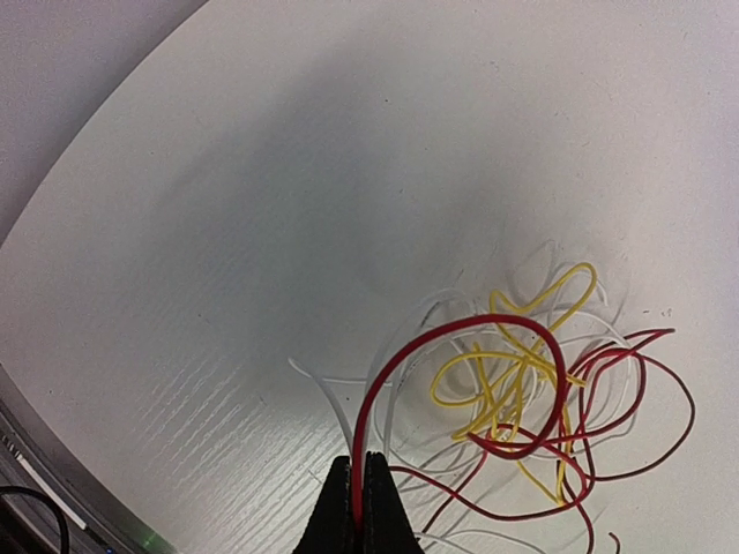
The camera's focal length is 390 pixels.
camera to the spot at column 232, row 44 distance pls
In centimeters, please. Digits only. -> 16.3
From where this photo was taken, how far away is the spot at column 192, row 458, in centimeters? Digits only. -> 15.4
Straight-line distance, the spot at column 326, row 293 to the spot at column 316, row 277, in centimeters? Digits only. -> 0.8
What's the distance to the spot at column 326, row 293 from the camera position, in centimeters? Digits only. -> 16.0
What's the distance between the spot at column 96, row 394 and the spot at column 31, row 223, in centimeters? Digits only. -> 9.4
Tell me the distance from the camera to the spot at column 316, row 277. In centimeters, please. Digits only. -> 16.0
